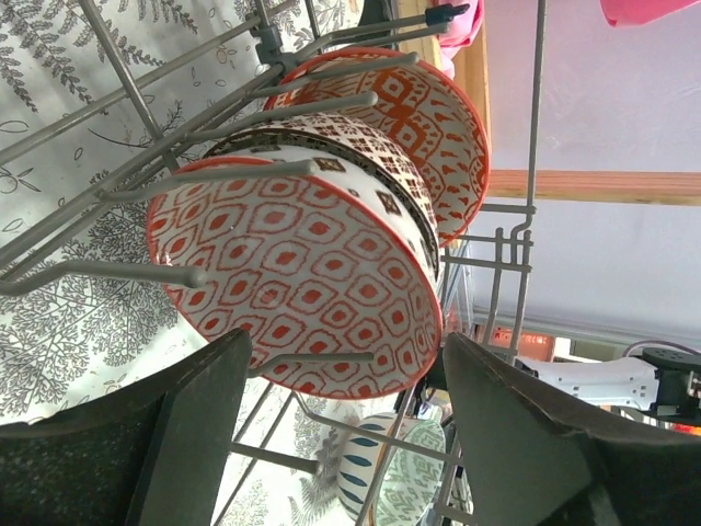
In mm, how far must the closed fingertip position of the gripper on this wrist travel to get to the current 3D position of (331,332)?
15

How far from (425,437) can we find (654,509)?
39.0 cm

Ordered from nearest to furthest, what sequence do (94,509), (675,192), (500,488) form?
(94,509)
(500,488)
(675,192)

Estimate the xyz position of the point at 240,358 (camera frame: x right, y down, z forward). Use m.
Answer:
(-0.037, 0.029, 0.137)

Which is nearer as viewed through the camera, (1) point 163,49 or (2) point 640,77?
(1) point 163,49

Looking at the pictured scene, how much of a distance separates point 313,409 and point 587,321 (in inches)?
27.57

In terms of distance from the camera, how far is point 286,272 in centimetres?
15.1

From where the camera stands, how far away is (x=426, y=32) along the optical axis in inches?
8.87

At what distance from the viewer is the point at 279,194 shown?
0.130 meters

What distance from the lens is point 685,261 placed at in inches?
26.97

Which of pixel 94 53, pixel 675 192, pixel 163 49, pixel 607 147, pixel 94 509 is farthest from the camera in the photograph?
pixel 607 147

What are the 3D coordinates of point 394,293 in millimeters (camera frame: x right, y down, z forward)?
(14, 8, 145)

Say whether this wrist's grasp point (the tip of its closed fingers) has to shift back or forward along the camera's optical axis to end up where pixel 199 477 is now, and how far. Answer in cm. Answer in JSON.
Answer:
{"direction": "back", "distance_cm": 4.8}

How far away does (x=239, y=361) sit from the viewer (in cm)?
13.5

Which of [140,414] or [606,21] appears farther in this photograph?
[606,21]

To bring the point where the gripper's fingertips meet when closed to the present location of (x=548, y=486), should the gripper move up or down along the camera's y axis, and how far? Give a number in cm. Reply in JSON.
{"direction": "down", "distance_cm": 1.7}

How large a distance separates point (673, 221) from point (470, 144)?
2.063 feet

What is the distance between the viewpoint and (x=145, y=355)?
0.211 meters

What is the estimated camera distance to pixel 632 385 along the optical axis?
21.30 inches

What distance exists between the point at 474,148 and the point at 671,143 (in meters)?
0.532

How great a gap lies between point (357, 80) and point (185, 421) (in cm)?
16.5

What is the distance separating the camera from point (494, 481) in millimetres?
94

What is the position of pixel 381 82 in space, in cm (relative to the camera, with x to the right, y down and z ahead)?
(1.3, -8.7, 19.9)

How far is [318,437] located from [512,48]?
550mm

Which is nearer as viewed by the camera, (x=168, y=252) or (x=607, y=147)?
(x=168, y=252)

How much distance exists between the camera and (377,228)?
12.7 centimetres

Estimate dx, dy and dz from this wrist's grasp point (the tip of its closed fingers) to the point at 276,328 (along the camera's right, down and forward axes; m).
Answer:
(-0.026, 0.005, 0.017)
